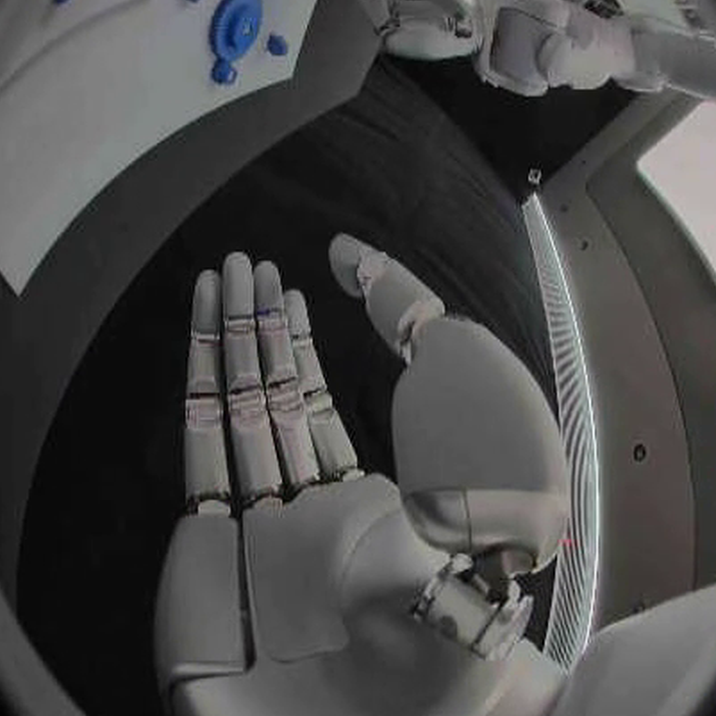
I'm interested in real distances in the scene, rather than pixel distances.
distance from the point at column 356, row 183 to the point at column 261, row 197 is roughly 16.4 inches
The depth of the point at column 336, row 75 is 15.2 inches.
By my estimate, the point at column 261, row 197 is 26.2 inches from the camera.
